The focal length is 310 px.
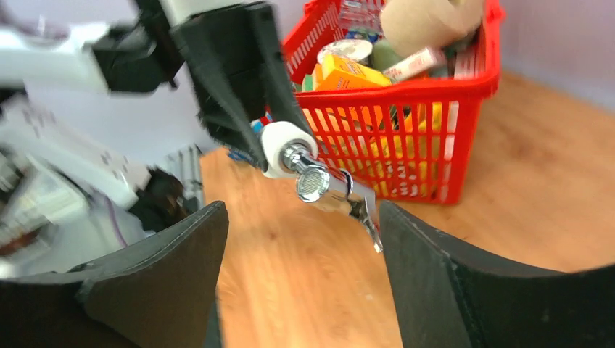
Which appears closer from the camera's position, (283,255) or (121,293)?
(121,293)

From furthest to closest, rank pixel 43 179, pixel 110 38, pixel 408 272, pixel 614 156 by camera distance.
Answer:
pixel 43 179, pixel 614 156, pixel 110 38, pixel 408 272

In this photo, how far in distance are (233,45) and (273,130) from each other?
83mm

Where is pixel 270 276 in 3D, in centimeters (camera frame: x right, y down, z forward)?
(-5.4, 16.4, 48.9)

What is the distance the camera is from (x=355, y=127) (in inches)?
15.96

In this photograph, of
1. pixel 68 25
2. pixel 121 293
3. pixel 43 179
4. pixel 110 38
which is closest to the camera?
pixel 121 293

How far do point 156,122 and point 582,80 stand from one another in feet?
2.942

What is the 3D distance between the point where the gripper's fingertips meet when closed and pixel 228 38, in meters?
0.170

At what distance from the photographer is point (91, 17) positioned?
60.0 cm

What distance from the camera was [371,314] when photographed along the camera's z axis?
1.322 feet

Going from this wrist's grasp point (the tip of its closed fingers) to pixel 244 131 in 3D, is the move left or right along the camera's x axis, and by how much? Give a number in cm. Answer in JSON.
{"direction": "left", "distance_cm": 4.0}

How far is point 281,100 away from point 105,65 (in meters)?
0.203

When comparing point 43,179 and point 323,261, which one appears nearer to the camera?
point 323,261

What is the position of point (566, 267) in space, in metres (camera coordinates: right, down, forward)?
(0.316, 0.115, 0.372)

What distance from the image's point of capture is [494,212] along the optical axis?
44.9 centimetres

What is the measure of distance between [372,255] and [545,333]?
426mm

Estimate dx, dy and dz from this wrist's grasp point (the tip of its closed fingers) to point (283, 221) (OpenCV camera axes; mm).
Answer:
(-31, 71, 412)

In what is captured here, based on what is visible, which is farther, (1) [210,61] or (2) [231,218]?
(2) [231,218]

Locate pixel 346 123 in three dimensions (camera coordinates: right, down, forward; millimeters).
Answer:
(55, -63, 405)

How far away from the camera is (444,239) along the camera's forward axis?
0.316ft

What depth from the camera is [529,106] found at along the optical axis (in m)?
0.571

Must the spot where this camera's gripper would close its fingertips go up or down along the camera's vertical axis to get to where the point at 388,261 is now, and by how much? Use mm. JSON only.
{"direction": "down", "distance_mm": 20}

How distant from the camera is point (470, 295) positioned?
67 millimetres

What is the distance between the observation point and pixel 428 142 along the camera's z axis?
37.7 cm

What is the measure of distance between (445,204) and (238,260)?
34.6 cm

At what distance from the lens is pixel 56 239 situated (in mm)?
736

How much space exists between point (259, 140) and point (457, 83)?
197 mm
